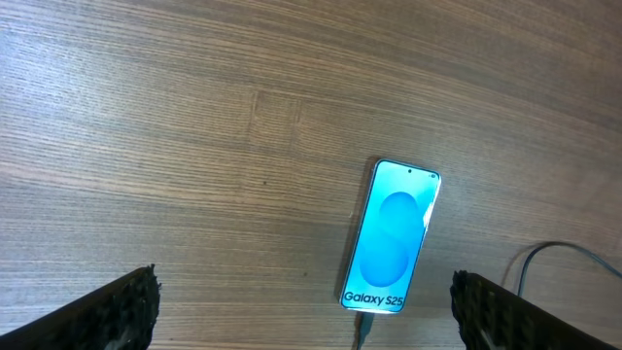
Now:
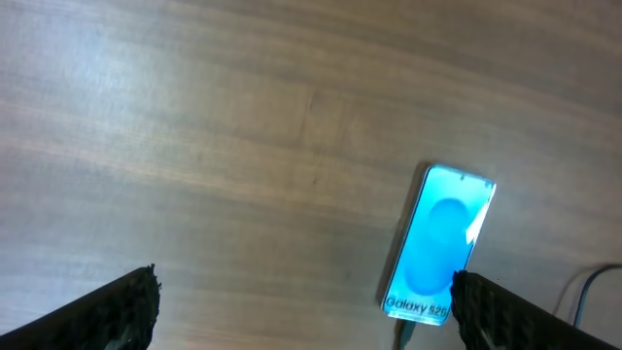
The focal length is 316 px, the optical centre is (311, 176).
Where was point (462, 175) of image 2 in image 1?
[409, 168]
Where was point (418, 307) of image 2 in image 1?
[375, 299]
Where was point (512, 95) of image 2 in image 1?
[453, 89]
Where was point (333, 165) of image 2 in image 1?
[283, 165]
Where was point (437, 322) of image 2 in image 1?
[394, 311]
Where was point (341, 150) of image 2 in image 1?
[290, 149]
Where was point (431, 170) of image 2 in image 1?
[380, 165]
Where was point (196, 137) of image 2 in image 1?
[136, 143]
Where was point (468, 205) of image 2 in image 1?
[417, 198]
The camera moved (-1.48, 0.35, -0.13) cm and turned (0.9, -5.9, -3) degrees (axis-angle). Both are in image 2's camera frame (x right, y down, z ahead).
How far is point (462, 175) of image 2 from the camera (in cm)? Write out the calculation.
Same point in image 1: (409, 168)
Lens distortion: small
Without the rotation = (409, 168) rotated by (-0.9, 5.9, 3) degrees = (446, 179)
Disparity in x = 446 - 462 = -16 px
Pixels from centre = 446 - 311 = 135 px
Depth = (focal length × move right - pixels from centre × move ahead) / disparity = (316 × (-1.48) - 135 × (-0.13)) / (-16) = (-467.68 - (-17.55)) / (-16) = -450.13 / (-16) = 28.1 cm
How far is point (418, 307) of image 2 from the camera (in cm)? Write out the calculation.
Same point in image 1: (375, 299)
Lens distortion: small
Without the rotation = (375, 299) rotated by (-0.9, 5.9, 3) degrees = (403, 312)
Disparity in x = 403 - 418 = -15 px
Pixels from centre = 403 - 311 = 92 px
Depth = (focal length × move right - pixels from centre × move ahead) / disparity = (316 × (-1.48) - 92 × (-0.13)) / (-15) = (-467.68 - (-11.96)) / (-15) = -455.72 / (-15) = 30.4 cm
